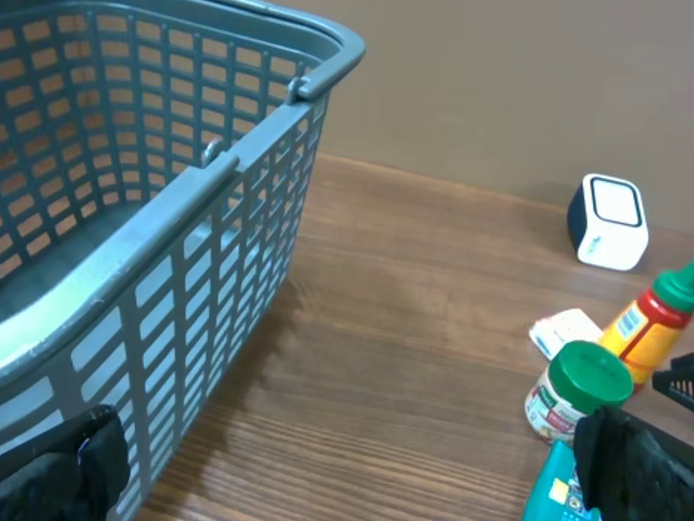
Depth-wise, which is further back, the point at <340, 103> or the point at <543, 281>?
The point at <340, 103>
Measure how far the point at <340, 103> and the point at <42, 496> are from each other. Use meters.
0.744 metres
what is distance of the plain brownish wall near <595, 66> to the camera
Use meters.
0.664 metres
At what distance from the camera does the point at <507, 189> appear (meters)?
0.805 metres
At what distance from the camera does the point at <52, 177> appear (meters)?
0.478 metres
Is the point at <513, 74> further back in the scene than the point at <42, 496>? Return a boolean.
True
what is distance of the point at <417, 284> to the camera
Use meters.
0.596 metres
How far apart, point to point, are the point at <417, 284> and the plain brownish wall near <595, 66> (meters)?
0.407 metres
